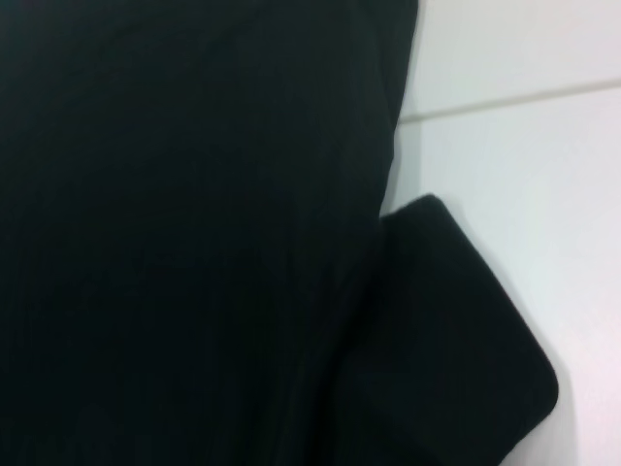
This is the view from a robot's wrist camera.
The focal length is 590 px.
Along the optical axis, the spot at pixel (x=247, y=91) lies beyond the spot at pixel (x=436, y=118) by 3 in.
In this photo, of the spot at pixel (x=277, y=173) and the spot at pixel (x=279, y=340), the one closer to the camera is the spot at pixel (x=279, y=340).
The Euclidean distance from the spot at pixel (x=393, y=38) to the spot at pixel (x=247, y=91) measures 4 in.
